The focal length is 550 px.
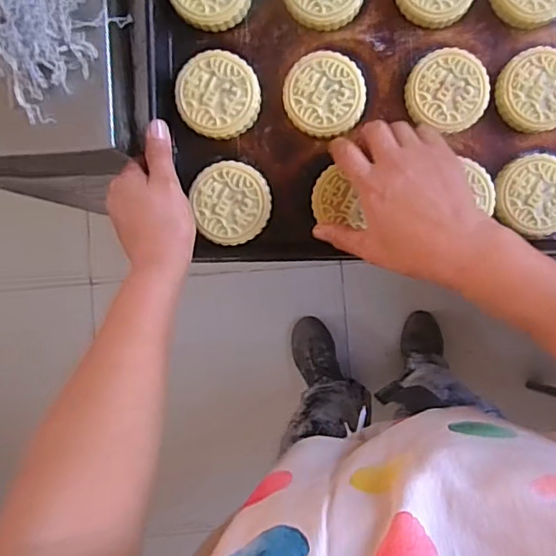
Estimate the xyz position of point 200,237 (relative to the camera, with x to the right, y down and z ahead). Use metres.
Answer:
(-0.063, -0.037, 0.483)

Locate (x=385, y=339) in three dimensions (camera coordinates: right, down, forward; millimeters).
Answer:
(269, 147, 1326)

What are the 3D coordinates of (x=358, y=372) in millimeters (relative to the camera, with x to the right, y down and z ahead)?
(204, 225, 1341)

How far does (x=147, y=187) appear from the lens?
444 millimetres

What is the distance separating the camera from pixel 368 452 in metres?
0.35

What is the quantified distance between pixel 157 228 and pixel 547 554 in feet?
1.09

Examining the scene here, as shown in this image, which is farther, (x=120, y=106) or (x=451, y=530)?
(x=120, y=106)

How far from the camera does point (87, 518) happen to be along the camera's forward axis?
12.77 inches

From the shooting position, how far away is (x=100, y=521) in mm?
329

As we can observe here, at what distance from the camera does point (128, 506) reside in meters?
0.35

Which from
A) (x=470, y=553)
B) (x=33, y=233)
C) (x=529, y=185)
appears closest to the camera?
(x=470, y=553)

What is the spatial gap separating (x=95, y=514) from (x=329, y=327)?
1062 millimetres

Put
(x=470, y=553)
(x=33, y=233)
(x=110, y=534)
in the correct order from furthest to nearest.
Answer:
(x=33, y=233), (x=110, y=534), (x=470, y=553)

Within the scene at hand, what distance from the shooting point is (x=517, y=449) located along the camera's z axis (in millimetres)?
303

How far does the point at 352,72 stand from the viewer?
1.491ft

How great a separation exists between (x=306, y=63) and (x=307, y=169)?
9.1 centimetres

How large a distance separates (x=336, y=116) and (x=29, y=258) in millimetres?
1548

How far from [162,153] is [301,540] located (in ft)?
1.04

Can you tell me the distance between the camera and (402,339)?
1312 millimetres

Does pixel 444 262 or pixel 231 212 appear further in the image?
pixel 231 212

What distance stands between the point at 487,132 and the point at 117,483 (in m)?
0.40

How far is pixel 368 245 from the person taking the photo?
15.99 inches
